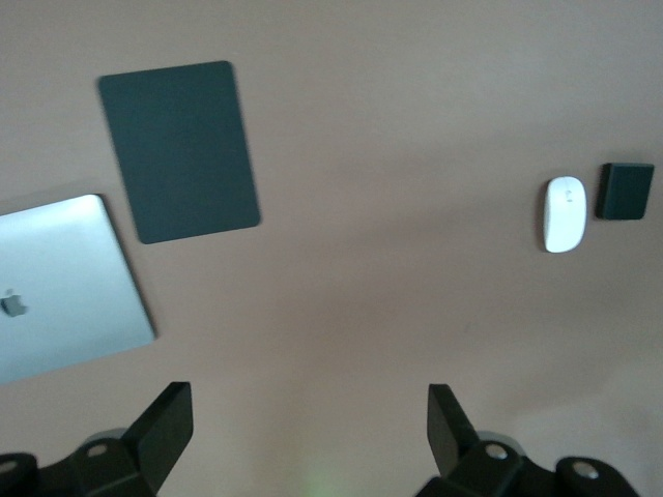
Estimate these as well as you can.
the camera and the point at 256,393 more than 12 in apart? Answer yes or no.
Yes.
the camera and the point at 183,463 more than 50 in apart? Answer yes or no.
No.
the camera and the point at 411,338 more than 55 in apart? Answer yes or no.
No.
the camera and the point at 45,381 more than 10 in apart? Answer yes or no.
Yes.
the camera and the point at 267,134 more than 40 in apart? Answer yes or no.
No.
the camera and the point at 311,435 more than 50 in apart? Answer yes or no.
No.
